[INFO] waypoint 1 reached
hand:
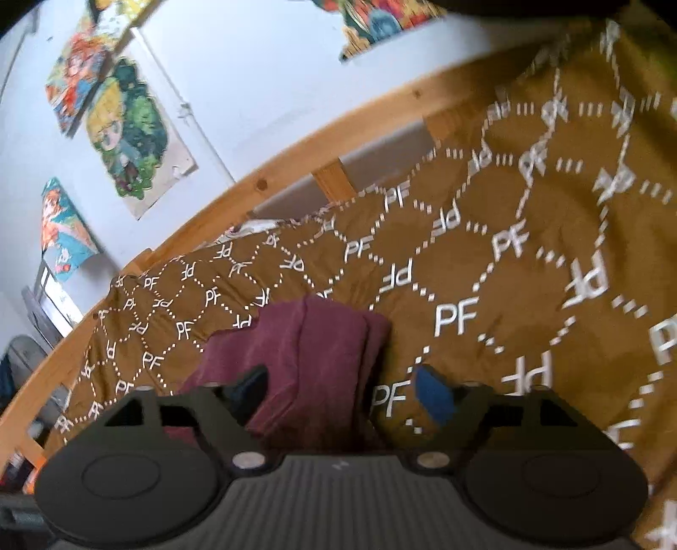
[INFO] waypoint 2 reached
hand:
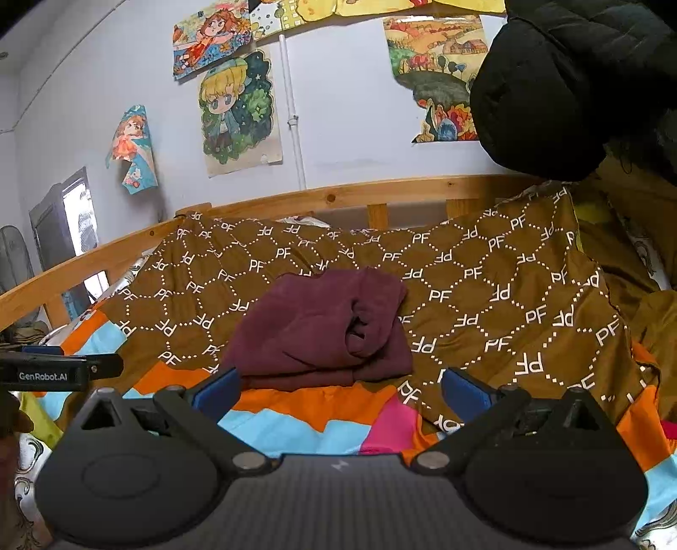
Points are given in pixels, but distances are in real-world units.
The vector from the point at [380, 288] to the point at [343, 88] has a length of 575 millimetres.
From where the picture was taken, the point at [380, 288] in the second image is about 457 millimetres away.
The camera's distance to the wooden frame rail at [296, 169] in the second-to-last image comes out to 466 millimetres.
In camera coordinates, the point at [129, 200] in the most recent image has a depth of 965 millimetres.
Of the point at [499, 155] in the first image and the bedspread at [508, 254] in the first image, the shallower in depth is the bedspread at [508, 254] in the first image.
